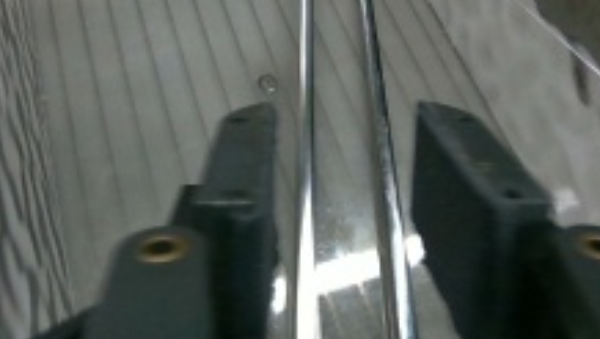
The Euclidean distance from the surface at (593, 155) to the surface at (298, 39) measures 10.6 centimetres.
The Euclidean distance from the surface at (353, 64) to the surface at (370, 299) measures 8.4 centimetres.
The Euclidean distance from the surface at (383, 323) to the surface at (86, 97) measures 11.9 centimetres.
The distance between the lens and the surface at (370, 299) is 18.0 centimetres.
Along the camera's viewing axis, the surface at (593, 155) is 17.0 centimetres out.
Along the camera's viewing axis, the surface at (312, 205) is 19.0 centimetres out.
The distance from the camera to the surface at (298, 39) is 21.7 centimetres.
